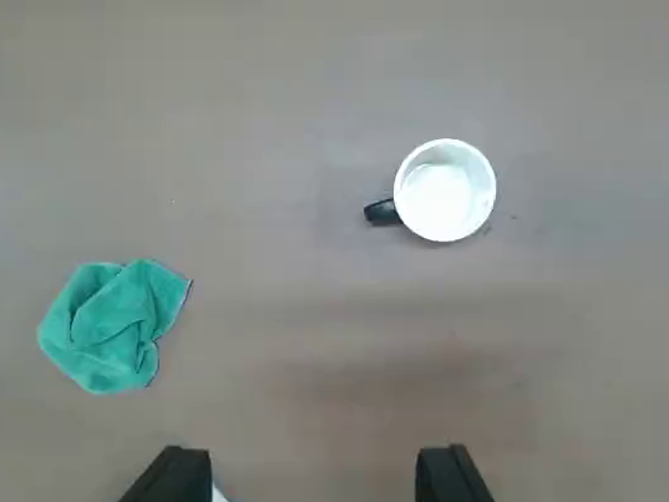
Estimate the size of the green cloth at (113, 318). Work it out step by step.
Actual size ≈ 16.1 cm
Edge pixels: (79, 383), (145, 260)
Apparent size = √((145 - 79)² + (383 - 260)²) = 140 px
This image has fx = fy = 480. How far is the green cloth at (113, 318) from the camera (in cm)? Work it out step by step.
Depth = focal length · actual size / apparent size = 480 · 16.1 / 140 = 55.2 cm
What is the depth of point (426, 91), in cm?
51.8
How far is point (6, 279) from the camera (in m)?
0.576
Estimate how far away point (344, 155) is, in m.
0.533
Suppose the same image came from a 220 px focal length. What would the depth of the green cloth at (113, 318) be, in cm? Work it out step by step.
Depth = focal length · actual size / apparent size = 220 · 16.1 / 140 = 25.3 cm
